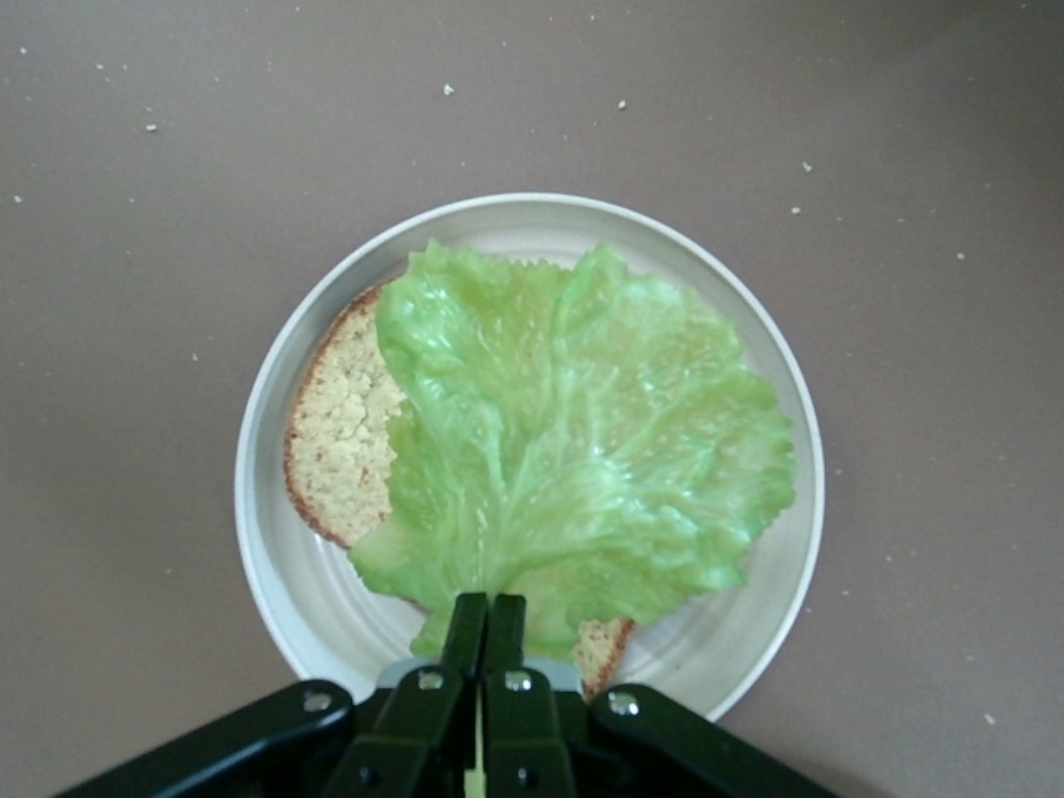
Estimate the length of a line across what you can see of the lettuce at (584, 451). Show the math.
Real span: about 10.1 cm
Opposite edges: (392, 444), (792, 459)
Span in the image = sqrt((792 - 392)^2 + (459 - 444)^2) = 400 px
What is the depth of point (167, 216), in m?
0.27
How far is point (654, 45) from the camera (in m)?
0.27
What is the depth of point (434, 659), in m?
0.13
